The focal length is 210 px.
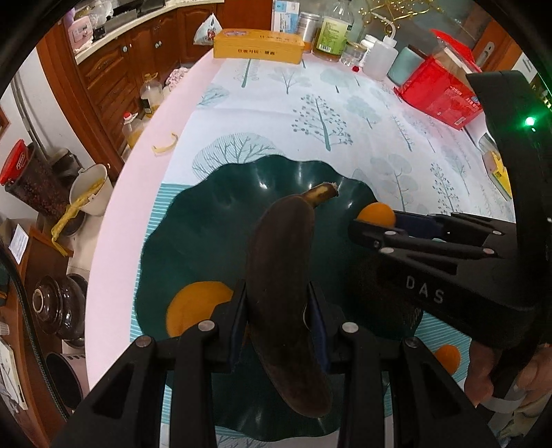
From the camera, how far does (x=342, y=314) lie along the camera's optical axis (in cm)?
8.6

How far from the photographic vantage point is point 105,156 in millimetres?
764

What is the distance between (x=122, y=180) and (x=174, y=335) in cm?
18.1

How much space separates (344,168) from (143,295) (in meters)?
0.237

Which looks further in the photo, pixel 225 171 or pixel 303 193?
pixel 225 171

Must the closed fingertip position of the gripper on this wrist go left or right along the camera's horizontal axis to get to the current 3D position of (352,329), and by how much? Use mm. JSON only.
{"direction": "right", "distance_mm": 31}

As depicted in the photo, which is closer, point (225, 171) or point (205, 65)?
point (225, 171)

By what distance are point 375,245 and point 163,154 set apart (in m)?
0.226

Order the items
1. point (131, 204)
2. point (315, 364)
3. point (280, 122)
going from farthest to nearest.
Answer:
point (280, 122), point (131, 204), point (315, 364)

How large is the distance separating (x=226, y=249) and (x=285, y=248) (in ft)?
0.248

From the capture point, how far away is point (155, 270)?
137 mm

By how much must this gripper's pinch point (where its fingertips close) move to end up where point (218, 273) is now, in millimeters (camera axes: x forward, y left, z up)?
(26, 43, 5)

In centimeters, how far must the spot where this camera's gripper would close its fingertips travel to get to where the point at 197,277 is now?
6.2

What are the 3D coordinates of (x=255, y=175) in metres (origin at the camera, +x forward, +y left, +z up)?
(0.181, 0.017, 0.051)

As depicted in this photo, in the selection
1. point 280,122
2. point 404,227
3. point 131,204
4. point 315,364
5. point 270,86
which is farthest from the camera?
point 270,86

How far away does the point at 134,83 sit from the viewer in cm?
85.4

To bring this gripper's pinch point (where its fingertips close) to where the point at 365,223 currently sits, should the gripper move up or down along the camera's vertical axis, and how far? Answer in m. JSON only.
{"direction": "up", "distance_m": 0.042}

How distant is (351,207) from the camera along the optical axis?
7.52 inches

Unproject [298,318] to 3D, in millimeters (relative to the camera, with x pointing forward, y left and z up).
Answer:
(97, -12, -41)

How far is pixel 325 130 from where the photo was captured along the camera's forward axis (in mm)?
250

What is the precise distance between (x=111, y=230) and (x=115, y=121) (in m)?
1.155

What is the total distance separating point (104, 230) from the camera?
6.37 inches

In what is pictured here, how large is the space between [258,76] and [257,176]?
23.9 cm

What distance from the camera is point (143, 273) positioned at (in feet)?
0.433

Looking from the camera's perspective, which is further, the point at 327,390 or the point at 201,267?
the point at 201,267

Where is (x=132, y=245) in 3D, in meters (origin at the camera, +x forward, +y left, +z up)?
(0.162, 0.130, -0.011)

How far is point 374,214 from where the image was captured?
15.3cm
